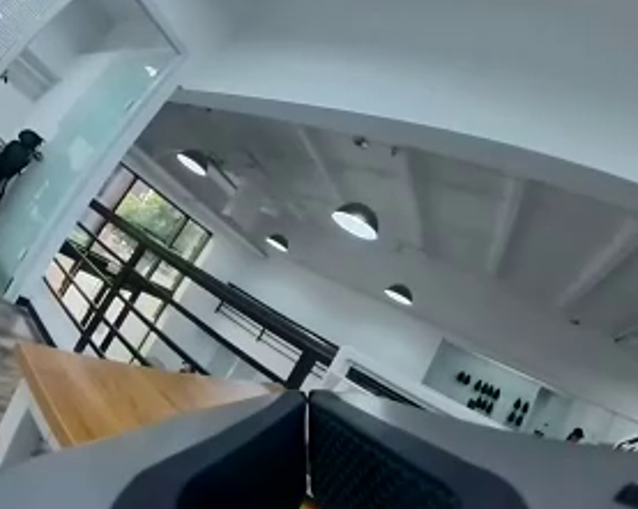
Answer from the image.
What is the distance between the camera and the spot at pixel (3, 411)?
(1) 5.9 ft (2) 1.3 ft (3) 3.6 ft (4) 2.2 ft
3
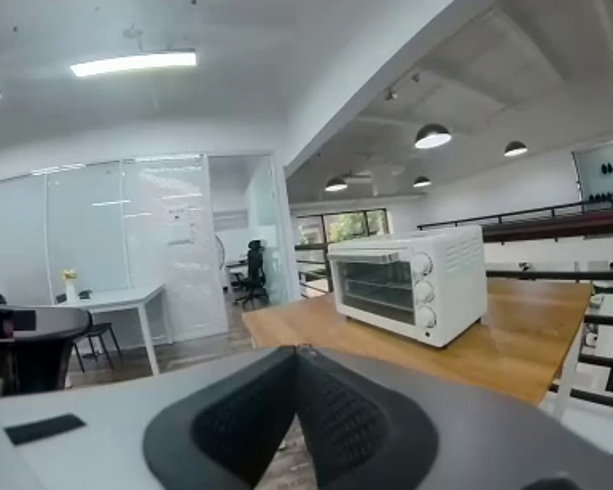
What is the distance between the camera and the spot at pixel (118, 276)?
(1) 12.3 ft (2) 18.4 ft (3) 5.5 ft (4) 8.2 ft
4
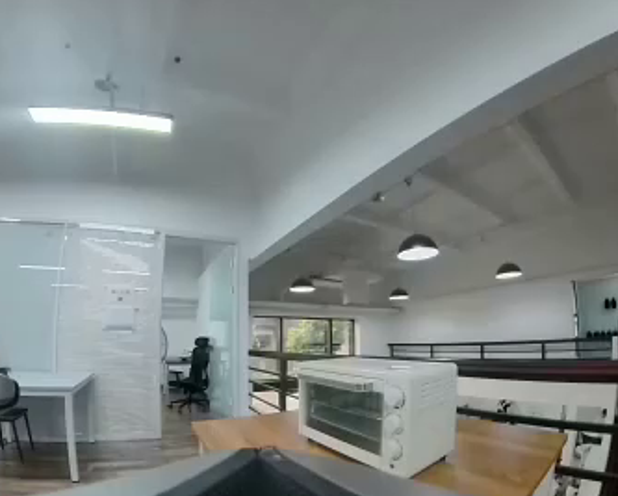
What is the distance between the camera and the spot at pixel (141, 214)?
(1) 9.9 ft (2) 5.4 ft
1
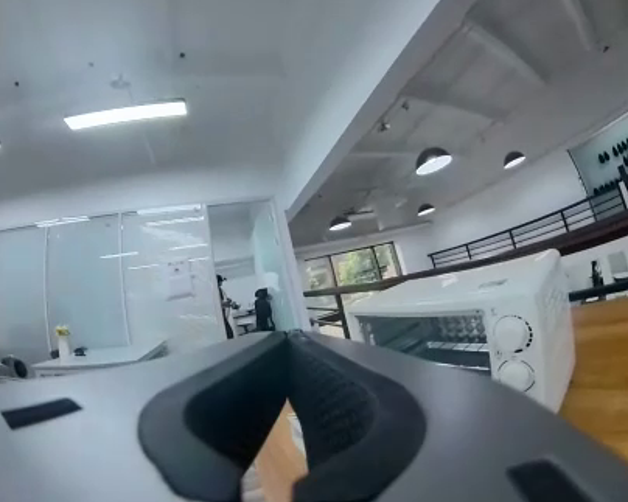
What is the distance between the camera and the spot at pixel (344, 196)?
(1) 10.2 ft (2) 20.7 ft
2
